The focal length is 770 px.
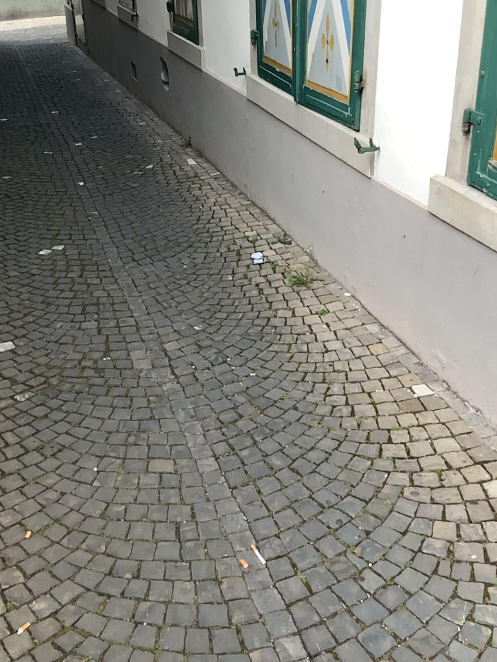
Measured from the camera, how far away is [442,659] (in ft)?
6.55

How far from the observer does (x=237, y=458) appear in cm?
279

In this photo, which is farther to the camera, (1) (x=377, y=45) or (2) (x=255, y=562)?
(1) (x=377, y=45)

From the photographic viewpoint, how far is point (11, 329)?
365cm

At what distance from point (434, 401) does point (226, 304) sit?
4.24 ft

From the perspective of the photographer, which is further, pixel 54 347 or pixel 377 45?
pixel 54 347

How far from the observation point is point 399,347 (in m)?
3.39

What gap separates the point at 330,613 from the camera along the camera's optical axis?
84.6 inches

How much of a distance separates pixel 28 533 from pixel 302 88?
2.70 m

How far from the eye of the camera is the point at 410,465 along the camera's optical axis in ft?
8.78

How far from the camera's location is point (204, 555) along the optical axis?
7.71 feet

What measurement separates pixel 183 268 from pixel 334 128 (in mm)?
1181

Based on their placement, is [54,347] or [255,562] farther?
[54,347]

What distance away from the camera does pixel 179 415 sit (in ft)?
9.98

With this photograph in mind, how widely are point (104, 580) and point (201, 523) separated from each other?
1.25 feet

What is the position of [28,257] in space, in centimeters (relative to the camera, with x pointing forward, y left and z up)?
(447, 130, 43)

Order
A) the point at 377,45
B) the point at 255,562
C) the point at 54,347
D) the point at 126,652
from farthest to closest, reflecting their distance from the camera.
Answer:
the point at 54,347
the point at 377,45
the point at 255,562
the point at 126,652

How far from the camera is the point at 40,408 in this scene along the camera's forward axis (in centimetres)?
304

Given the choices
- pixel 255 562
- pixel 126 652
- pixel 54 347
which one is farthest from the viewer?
pixel 54 347

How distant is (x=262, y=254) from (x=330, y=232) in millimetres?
537

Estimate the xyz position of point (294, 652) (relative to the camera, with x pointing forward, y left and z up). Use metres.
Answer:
(2.04, -0.12, -0.84)

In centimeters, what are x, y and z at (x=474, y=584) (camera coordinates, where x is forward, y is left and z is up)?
(220, -63, -71)

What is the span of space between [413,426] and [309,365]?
601mm
